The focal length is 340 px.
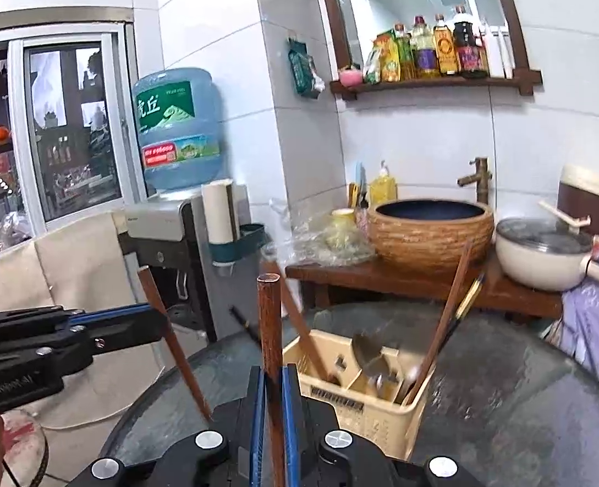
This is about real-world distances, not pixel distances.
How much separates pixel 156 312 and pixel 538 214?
1213mm

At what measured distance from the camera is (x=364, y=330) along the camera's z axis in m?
0.631

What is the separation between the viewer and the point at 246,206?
1.106m

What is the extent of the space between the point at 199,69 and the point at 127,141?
15.49 inches

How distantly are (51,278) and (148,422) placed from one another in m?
0.710

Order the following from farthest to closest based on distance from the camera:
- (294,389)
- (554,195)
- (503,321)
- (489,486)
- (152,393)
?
1. (554,195)
2. (503,321)
3. (152,393)
4. (489,486)
5. (294,389)

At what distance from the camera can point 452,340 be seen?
55.3 centimetres

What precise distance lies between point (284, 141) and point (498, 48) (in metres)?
0.783

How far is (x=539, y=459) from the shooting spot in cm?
26.9

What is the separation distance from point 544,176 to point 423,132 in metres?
0.461

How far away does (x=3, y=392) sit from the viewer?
0.074 metres

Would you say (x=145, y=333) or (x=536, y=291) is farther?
(x=536, y=291)

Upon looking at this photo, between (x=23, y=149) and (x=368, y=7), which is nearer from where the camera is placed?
(x=23, y=149)

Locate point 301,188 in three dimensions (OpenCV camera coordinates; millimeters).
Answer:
(6, -178, 1087)

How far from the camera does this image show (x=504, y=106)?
0.924m

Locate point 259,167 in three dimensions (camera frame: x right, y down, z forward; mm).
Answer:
(-122, -242, 1050)

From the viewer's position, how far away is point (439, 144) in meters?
1.100

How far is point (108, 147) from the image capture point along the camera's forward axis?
3.469ft

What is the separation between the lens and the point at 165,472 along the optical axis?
5.7cm

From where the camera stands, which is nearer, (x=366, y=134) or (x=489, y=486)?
(x=489, y=486)

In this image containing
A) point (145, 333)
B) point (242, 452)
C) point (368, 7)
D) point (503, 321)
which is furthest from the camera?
point (368, 7)

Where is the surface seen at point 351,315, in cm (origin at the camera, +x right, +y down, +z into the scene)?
(11.0, 14.9, 69.6)

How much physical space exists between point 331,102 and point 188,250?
78.2cm
